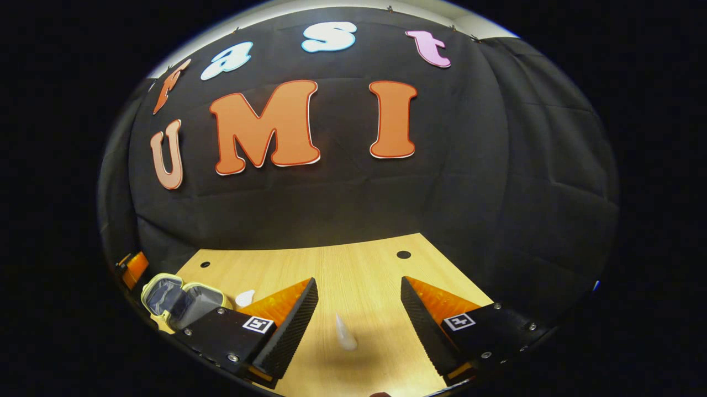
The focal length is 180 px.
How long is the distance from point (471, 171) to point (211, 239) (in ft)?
3.72

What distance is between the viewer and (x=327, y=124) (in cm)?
47.1

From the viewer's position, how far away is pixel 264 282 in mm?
470

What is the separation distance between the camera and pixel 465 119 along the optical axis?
0.52 metres

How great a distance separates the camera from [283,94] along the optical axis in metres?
0.40

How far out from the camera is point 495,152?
494 mm

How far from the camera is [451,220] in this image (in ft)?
2.24

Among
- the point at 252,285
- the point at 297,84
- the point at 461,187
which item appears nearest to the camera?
the point at 297,84

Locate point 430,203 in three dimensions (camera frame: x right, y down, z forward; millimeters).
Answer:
(315, 0, 677)

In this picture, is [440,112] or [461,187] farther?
[461,187]

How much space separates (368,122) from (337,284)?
22.30 inches

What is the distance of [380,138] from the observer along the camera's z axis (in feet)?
1.71

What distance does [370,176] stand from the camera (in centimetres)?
57.6

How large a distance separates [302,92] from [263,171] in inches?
11.86

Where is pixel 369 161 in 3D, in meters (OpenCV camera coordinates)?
(0.052, -0.151, 0.552)

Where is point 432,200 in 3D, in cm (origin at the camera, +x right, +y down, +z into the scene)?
(32.1, -1.3, 67.4)

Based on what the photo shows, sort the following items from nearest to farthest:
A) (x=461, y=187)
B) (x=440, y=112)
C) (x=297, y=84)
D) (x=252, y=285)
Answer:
(x=297, y=84)
(x=252, y=285)
(x=440, y=112)
(x=461, y=187)

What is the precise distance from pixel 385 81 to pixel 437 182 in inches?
18.54

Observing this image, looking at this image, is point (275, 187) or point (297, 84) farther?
point (275, 187)

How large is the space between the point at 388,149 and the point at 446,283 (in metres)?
0.51

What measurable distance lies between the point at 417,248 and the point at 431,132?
496 mm

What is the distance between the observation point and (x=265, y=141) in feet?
1.48

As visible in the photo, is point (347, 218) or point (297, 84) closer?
point (297, 84)
